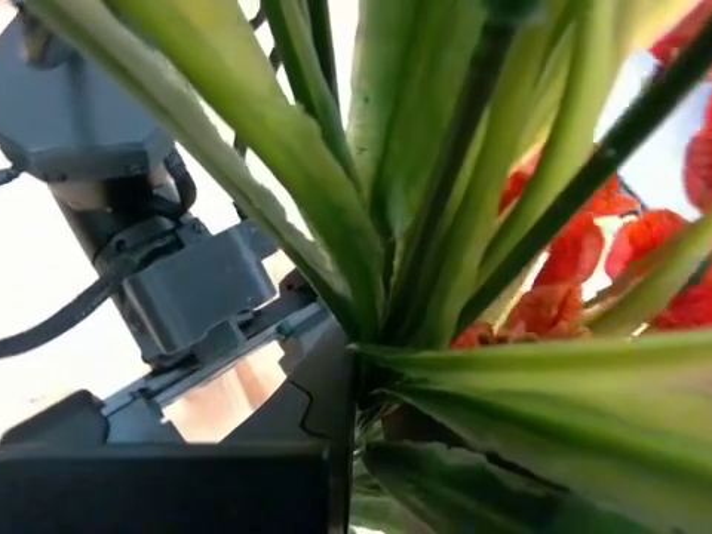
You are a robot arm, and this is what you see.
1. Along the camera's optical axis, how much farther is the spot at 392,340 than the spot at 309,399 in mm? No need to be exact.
Approximately 23mm.
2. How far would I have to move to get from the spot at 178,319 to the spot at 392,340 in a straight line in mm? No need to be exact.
Approximately 107mm.
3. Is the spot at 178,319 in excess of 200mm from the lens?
Nope.
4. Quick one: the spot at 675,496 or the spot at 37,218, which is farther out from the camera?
The spot at 37,218.
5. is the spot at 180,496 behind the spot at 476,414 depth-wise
Nope.
